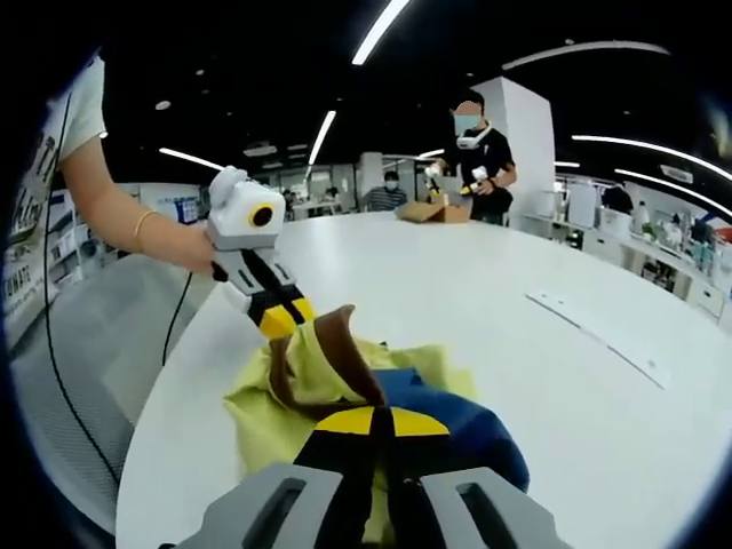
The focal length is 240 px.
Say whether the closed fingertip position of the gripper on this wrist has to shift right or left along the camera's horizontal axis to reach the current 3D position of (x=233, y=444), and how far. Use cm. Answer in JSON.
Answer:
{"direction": "left", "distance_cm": 12.7}

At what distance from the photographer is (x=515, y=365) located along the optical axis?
0.208 meters

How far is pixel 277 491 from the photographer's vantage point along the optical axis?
0.045 meters

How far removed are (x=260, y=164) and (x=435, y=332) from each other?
671.6cm

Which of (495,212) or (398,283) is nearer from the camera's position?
(398,283)

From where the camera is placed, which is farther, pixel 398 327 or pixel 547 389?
pixel 398 327

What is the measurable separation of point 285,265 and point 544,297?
0.393 m

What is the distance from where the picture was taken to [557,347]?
0.721 feet

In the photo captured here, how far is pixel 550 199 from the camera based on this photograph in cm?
193.1

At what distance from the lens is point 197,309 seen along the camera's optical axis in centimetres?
38.1

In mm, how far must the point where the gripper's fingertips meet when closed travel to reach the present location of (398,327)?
166

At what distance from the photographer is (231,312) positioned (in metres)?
0.358

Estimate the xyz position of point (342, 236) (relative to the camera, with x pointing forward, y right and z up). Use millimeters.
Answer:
(888, -131, 220)

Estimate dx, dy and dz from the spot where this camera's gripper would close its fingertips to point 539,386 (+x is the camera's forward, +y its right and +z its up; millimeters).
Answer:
(49, 138, -29)

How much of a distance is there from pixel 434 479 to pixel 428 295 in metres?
0.322

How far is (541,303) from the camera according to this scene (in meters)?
0.320

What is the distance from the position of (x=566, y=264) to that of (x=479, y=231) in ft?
1.427

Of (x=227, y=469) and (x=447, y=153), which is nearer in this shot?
(x=227, y=469)

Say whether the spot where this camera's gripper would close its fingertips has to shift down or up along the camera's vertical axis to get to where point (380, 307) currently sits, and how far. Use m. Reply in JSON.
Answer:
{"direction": "up", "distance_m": 0.038}

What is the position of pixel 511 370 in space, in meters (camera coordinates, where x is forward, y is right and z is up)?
(0.203, 0.131, -0.074)

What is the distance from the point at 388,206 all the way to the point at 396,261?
2469mm

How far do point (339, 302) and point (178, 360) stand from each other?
0.846 feet

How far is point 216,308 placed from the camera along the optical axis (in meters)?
0.380

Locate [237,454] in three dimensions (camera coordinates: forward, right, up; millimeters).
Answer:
(134, -108, -124)

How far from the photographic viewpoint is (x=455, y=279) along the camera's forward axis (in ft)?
1.392

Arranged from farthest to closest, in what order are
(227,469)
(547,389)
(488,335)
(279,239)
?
(279,239), (488,335), (547,389), (227,469)

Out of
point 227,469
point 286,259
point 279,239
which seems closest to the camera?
point 227,469
